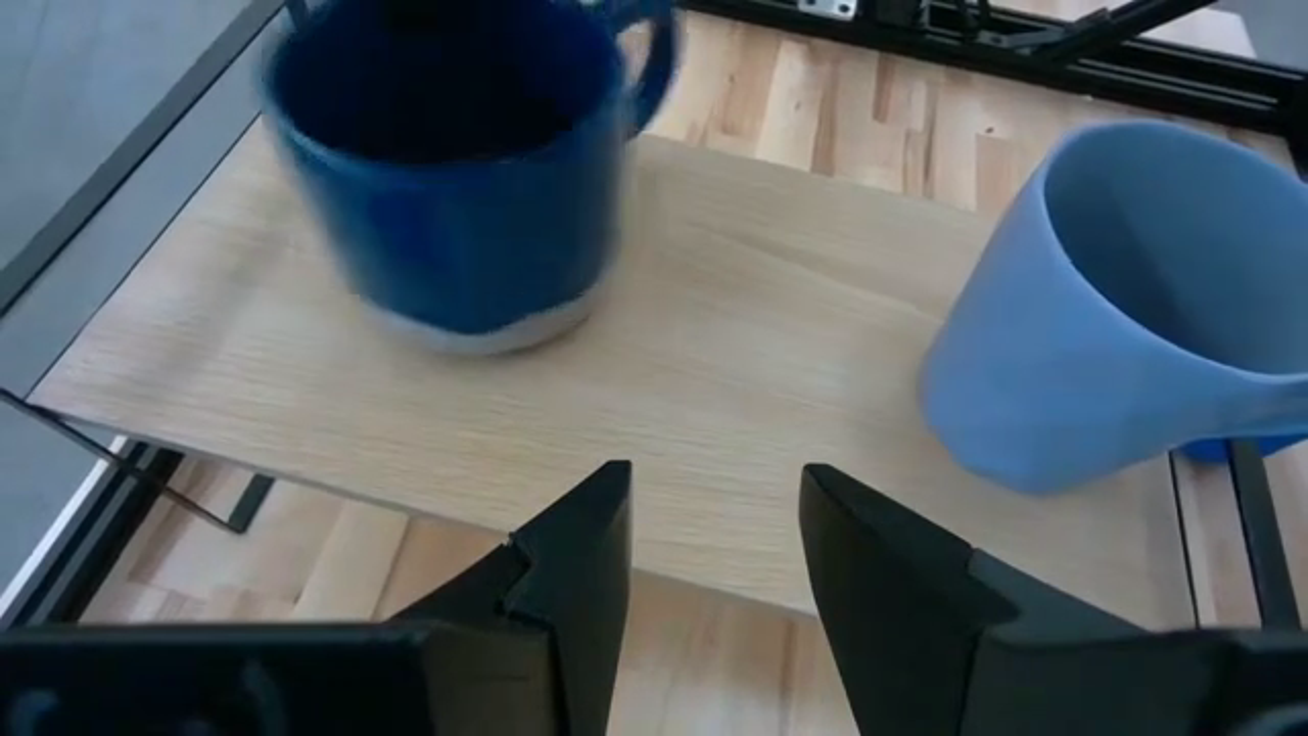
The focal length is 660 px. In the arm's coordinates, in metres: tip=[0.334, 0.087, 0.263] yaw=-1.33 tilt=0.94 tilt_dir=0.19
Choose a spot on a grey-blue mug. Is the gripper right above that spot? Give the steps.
Grey-blue mug: pixel (1118, 350)
Where the gripper would land: (651, 705)
Gap right in the picture: about 0.106 m
Gap up in the picture: about 0.051 m
Picture right, in the arm's axes = (cos(yaw), sin(yaw)) = (cos(-1.33), sin(-1.33)) = (0.238, -0.971)
Picture up, in the arm's axes = (-sin(yaw), cos(yaw)) = (0.971, 0.238)
Move = gap right * picture right + gap up * picture up = 0.106 * (0.238, -0.971) + 0.051 * (0.971, 0.238) = (0.075, -0.091) m
Goal = tip + move = (0.334, 0.087) + (0.075, -0.091) = (0.409, -0.004) m
Length of the move = sqrt(0.075^2 + (-0.091)^2) = 0.118 m
Lined up (within 0.02 m)? 0.118 >= 0.02, so no
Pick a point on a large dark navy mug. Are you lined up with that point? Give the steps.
Large dark navy mug: pixel (456, 119)
Where the gripper would land: (651, 705)
Gap right in the picture: about -0.083 m
Gap up in the picture: about 0.173 m
Picture right, in the arm's axes = (cos(yaw), sin(yaw)) = (cos(-1.33), sin(-1.33)) = (0.238, -0.971)
Picture up, in the arm's axes = (-sin(yaw), cos(yaw)) = (0.971, 0.238)
Move = gap right * picture right + gap up * picture up = -0.083 * (0.238, -0.971) + 0.173 * (0.971, 0.238) = (0.148, 0.122) m
Goal = tip + move = (0.334, 0.087) + (0.148, 0.122) = (0.482, 0.209) m
Length of the move = sqrt(0.148^2 + 0.122^2) = 0.192 m
Lined up (within 0.02 m)? 0.192 >= 0.02, so no
